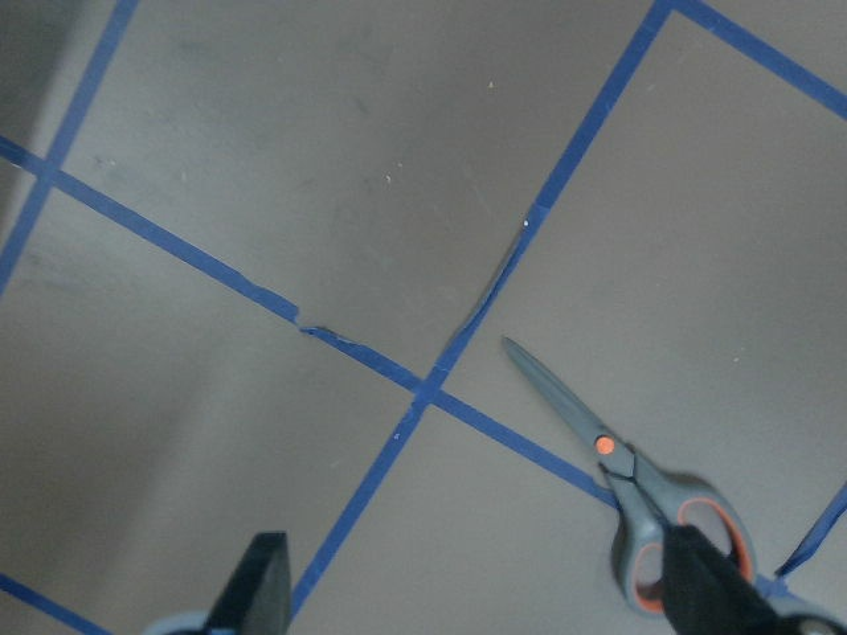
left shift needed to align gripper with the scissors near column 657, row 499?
no

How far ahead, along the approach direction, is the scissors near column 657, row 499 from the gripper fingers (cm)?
17.4 cm

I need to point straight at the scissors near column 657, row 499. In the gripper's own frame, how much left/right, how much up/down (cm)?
11.4 cm to the right, 6.0 cm down

